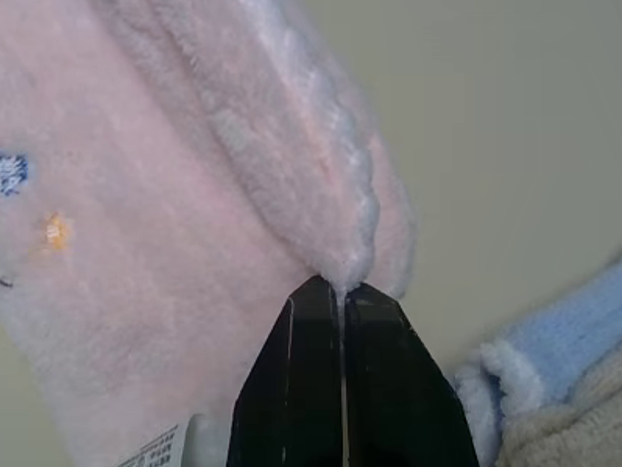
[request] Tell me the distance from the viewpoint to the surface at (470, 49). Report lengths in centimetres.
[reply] Depth: 23.1 centimeters.
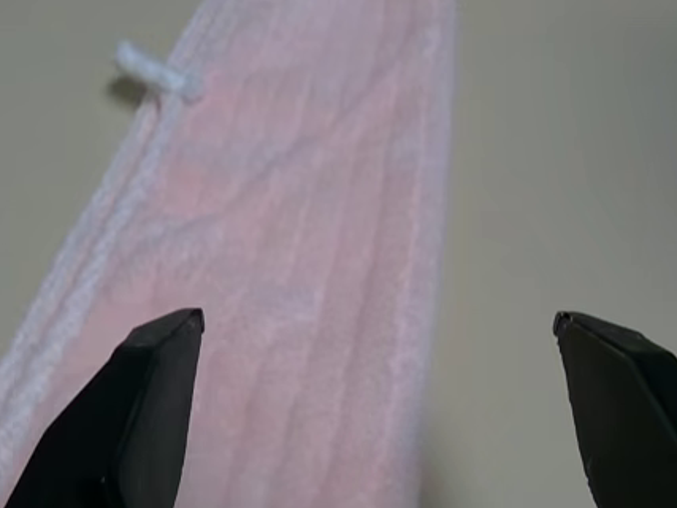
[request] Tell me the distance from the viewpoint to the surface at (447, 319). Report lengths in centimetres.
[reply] Depth: 21.4 centimeters.
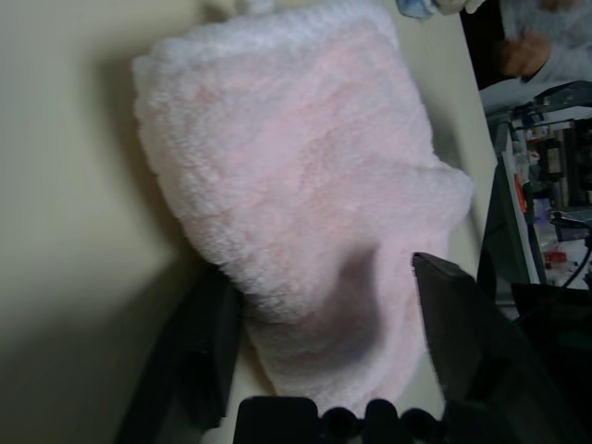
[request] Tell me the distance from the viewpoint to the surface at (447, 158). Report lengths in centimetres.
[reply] Depth: 37.3 centimeters.
